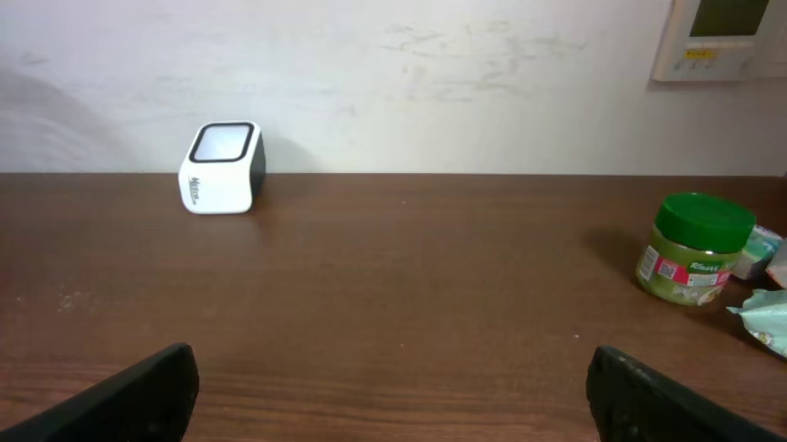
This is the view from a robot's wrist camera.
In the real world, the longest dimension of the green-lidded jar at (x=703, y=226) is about 98mm.
